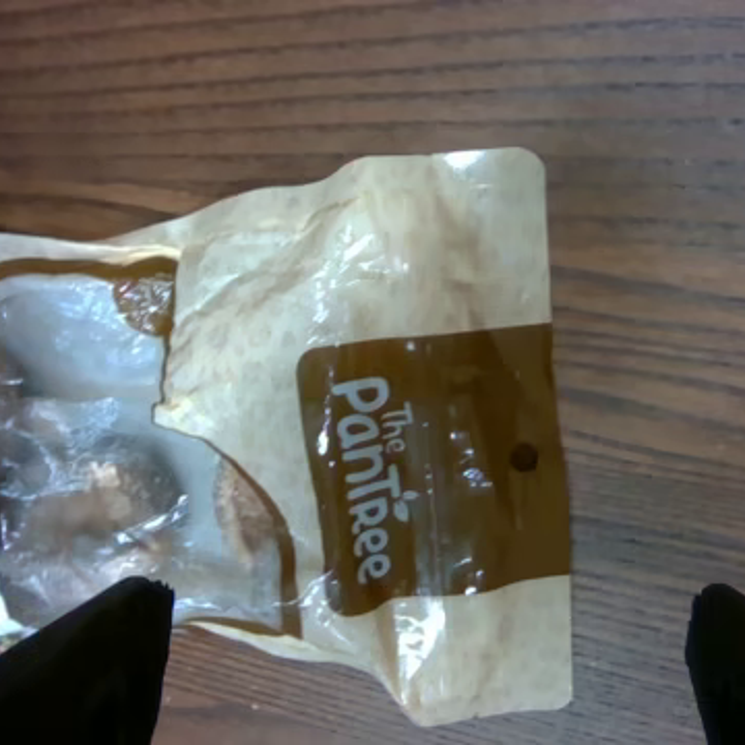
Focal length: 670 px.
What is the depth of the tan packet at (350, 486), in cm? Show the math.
True size ~ 12.7 cm
Edge pixels: (328, 179), (364, 669)
Size in pixels = sqrt((364 - 328)**2 + (669 - 179)**2) = 491 px
Distance from the camera = focal length * true size / size in pixels = 670 * 12.7 / 491 = 17.3 cm
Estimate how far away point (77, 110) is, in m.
0.191
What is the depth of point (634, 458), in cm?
17.4
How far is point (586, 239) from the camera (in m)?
0.166
